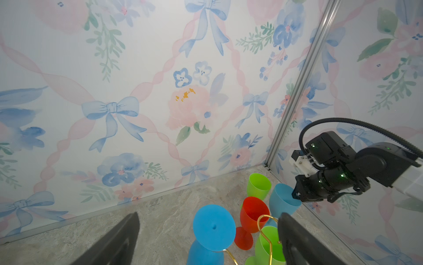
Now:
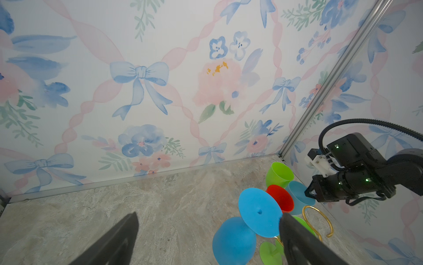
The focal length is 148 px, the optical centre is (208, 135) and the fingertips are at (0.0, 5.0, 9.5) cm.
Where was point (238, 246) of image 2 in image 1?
[202, 264]
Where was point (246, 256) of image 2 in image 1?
out of view
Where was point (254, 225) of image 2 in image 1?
[206, 241]
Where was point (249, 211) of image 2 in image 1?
[202, 228]
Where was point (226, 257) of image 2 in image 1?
out of view
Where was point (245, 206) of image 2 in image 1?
[198, 224]
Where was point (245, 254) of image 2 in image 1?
out of view
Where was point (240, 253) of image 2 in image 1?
out of view
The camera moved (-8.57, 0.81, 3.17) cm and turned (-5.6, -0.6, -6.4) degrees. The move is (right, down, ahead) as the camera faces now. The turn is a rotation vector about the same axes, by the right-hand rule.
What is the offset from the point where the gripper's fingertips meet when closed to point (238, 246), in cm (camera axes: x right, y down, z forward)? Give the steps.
Same point in image 1: (202, 264)
Lens distortion: small
Corrected for the turn = (202, 264) rotated by (5.6, 0.6, 6.4) degrees = (191, 239)
Parallax in x = 191 - 238 = -47 px
Pixels from centre = 191 - 208 = -17 px
Depth = (focal length * move right - pixels from centre * move ahead) / parallax = (148 * (-8.57) - (-17) * 3.17) / (-47) = (-1268.36 - (-53.89)) / (-47) = -1214.47 / (-47) = 25.8 cm
Right of the camera ≈ 5.3 cm
Down from the camera ≈ 18.2 cm
From the fingertips = (right, down, depth) - fingertips = (5.3, 18.2, 25.8) - (0.0, 5.0, 9.5) = (5.3, 13.2, 16.3) cm
Is that point where the fingertips would close? no
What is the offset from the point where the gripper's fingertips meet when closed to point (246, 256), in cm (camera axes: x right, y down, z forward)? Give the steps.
Same point in image 1: out of view, so can't triangulate
Estimated depth ≈ 27.1 cm
Right of the camera ≈ 6.9 cm
Down from the camera ≈ 20.8 cm
From the fingertips = (right, down, depth) - fingertips = (6.9, 20.8, 27.1) - (0.0, 5.0, 9.5) = (6.9, 15.8, 17.6) cm
Is that point where the fingertips would close? no
